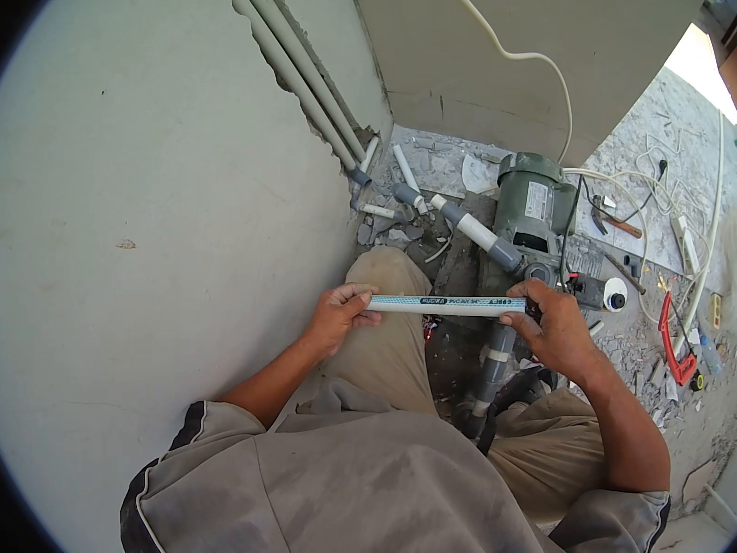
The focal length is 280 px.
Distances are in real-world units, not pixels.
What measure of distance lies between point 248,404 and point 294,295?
0.27 metres

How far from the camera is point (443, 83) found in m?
0.73

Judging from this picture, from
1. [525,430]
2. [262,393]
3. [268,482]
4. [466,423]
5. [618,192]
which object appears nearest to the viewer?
[268,482]

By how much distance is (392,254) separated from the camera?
2.051 feet

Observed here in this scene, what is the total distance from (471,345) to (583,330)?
497 mm

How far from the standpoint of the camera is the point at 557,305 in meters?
0.26

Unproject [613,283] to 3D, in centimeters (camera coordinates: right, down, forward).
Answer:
(65.5, 2.7, 55.4)

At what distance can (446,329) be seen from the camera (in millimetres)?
752

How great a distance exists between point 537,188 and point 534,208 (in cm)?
4.5

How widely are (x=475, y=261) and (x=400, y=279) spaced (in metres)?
0.20

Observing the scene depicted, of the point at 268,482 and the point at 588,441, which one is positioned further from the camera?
the point at 588,441

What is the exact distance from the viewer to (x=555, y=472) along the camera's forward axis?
0.28 metres

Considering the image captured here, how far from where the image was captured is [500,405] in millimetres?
644

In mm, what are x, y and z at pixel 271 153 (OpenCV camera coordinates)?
(-147, -179, 375)

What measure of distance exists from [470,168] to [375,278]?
443mm

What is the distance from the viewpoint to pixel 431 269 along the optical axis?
0.77 m

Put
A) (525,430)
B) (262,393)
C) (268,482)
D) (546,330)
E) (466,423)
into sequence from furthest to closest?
(466,423)
(525,430)
(262,393)
(546,330)
(268,482)

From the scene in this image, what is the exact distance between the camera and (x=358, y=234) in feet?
2.65

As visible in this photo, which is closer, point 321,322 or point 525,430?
point 321,322

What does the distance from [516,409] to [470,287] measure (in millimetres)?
338

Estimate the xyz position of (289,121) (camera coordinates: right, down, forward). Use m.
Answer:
(-0.127, -0.236, 0.380)

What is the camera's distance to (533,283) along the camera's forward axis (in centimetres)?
29.5
